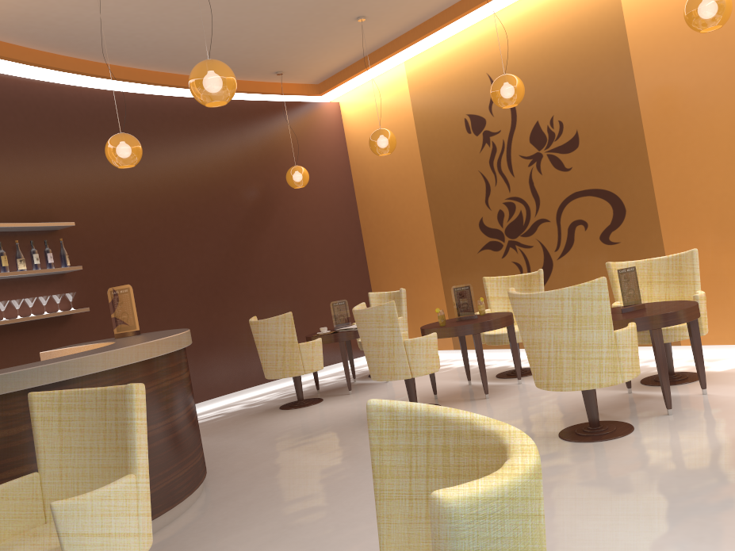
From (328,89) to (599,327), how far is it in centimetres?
647

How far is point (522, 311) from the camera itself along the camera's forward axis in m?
4.47

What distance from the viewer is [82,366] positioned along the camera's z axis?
377cm

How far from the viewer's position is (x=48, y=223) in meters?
6.79

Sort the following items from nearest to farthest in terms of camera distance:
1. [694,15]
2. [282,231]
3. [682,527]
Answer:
1. [682,527]
2. [694,15]
3. [282,231]

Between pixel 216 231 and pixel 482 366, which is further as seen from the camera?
pixel 216 231

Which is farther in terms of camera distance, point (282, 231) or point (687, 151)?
point (282, 231)

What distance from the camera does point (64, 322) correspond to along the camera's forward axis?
707 cm

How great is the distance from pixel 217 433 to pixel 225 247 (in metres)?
2.79

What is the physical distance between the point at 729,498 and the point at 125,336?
174 inches

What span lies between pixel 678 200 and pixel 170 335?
15.2 feet

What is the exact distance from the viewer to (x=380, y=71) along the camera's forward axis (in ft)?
30.6

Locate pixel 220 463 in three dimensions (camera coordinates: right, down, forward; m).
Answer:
(-1.15, 1.48, 5.55)

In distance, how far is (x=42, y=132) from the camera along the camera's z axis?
7170 millimetres

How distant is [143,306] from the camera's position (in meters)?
7.91

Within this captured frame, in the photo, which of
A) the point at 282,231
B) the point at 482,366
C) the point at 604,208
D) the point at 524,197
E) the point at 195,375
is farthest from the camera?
the point at 282,231

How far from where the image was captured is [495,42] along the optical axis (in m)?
7.81

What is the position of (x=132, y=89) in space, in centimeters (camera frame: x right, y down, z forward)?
(-277, -220, 829)

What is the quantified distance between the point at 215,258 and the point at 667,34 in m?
5.54

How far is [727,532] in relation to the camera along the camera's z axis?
112 inches

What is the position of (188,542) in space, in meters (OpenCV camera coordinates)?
(-0.98, 1.46, 3.85)

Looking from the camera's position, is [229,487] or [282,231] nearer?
[229,487]

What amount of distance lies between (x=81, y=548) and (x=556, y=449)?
2.87 m
